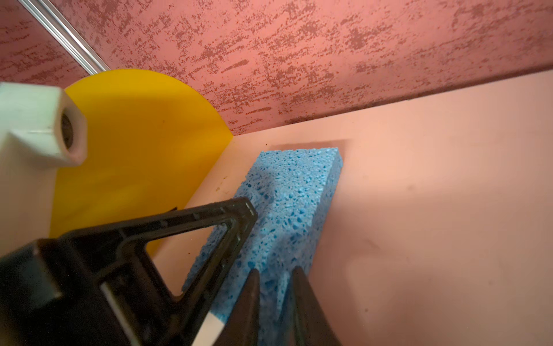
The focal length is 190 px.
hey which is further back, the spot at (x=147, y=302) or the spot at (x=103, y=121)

spot at (x=103, y=121)

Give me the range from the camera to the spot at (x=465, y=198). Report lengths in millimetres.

99

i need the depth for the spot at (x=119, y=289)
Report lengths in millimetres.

71

